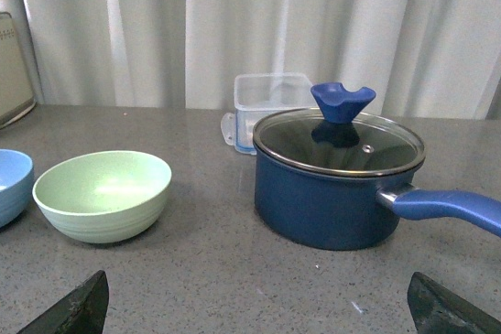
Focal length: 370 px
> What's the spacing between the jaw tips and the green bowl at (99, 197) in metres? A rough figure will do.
0.35 meters
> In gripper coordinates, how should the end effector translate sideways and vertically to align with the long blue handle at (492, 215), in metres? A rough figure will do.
0.17 meters to the right, 0.06 meters down
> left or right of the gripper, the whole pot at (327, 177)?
right
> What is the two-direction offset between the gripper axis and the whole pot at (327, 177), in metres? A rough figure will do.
0.08 meters to the right, 0.07 meters down
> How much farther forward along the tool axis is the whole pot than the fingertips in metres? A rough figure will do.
0.20 meters
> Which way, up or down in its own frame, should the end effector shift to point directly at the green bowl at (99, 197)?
down
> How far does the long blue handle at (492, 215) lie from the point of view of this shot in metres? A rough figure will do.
0.24 meters
